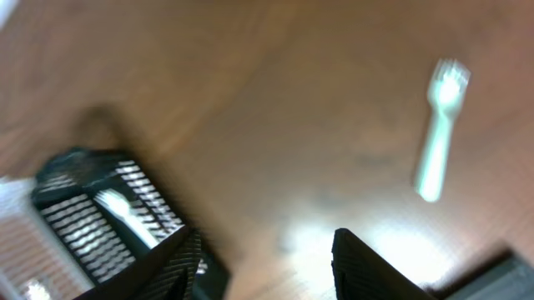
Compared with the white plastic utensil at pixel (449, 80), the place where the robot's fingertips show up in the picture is lower.
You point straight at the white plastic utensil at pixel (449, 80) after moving 21.5 cm to the right and 1.4 cm up.
